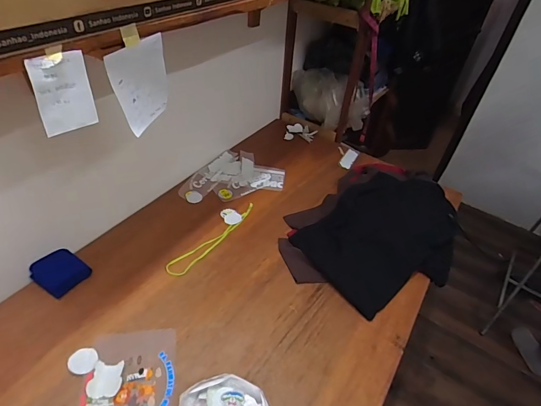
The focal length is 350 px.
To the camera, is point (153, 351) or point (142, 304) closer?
point (153, 351)

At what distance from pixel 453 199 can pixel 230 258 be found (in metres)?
0.900

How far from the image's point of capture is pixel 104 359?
0.803 m

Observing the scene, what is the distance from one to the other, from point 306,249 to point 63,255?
709 millimetres

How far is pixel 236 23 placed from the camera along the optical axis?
143.2cm

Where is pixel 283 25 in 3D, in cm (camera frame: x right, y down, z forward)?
(5.6, -73.4, 143.4)

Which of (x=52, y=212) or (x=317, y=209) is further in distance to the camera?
(x=317, y=209)

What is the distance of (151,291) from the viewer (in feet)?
3.117

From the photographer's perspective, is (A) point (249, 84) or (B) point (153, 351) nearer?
(B) point (153, 351)

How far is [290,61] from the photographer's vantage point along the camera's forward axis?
61.39 inches

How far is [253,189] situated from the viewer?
129.7cm

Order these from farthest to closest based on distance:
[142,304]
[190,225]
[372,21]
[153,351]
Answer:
[372,21] > [190,225] > [142,304] > [153,351]

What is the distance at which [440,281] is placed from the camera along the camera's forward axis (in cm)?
106.6

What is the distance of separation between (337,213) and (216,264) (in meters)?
0.425

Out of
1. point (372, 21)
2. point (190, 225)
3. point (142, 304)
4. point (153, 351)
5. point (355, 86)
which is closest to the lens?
point (153, 351)

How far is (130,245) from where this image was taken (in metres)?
1.070

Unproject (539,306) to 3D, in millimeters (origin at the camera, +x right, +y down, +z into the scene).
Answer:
(1530, 588, 1956)

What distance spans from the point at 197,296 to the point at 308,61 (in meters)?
1.236

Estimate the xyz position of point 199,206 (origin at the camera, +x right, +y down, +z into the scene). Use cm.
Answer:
(-24.5, 1.2, 120.6)

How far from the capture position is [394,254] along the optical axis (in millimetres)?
1114

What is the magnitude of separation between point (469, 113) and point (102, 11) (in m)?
2.333

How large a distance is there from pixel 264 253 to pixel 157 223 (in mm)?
368

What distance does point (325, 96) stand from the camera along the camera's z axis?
1.477 m
